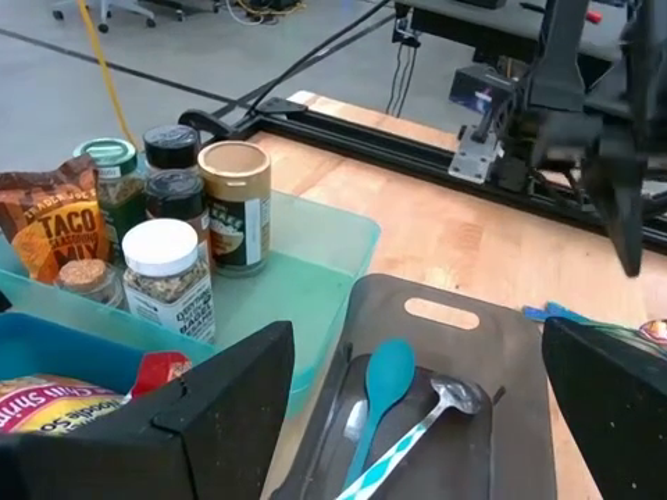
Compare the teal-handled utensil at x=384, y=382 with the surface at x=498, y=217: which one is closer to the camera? The nearer one is the teal-handled utensil at x=384, y=382.
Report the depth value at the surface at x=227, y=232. Maybe 391 millimeters.
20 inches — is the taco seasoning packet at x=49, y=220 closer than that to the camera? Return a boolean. true
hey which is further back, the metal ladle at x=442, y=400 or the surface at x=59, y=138 The farther one is the surface at x=59, y=138.
